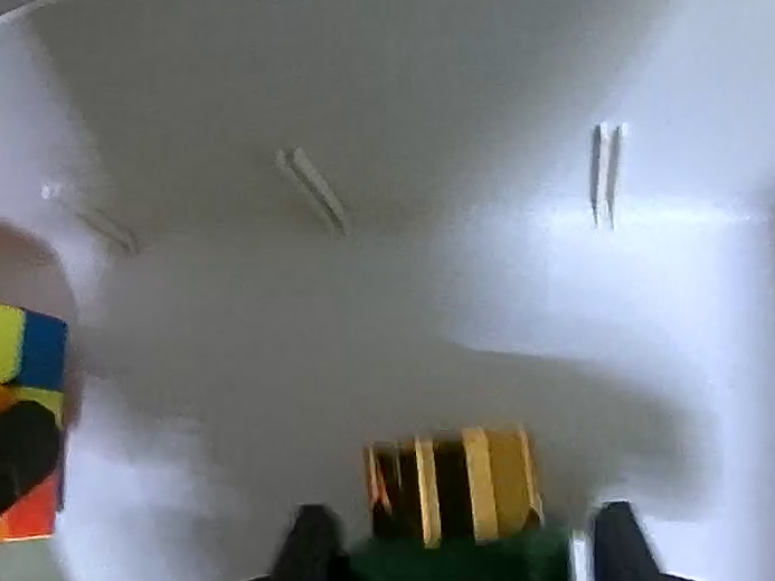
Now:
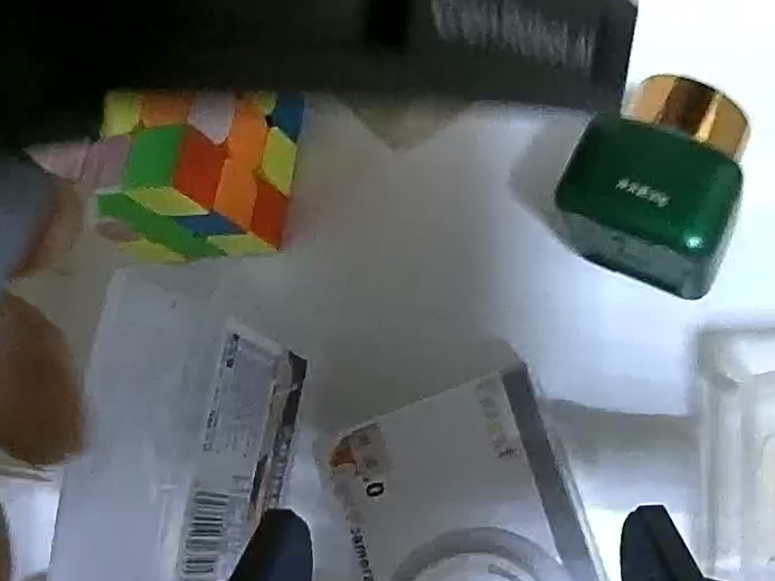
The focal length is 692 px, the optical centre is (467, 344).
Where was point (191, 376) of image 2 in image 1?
out of view
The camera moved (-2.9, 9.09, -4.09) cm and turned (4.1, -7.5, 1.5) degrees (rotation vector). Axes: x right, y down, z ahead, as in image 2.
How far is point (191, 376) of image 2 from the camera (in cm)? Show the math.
Match in image 1: out of view, so can't triangulate
Depth ≈ 13.8 cm
